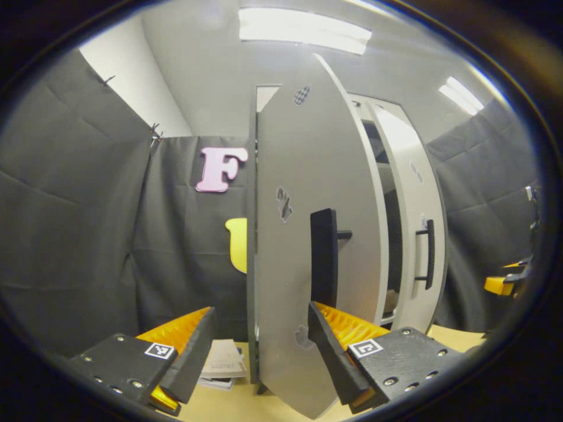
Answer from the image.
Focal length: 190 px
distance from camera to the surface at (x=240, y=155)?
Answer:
100.9 centimeters
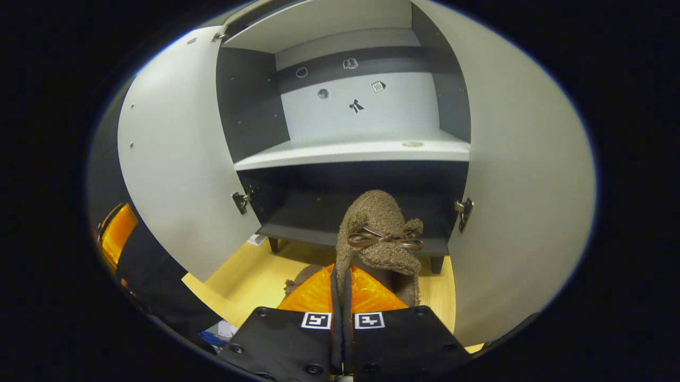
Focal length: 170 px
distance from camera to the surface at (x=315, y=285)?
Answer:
10.5 centimeters
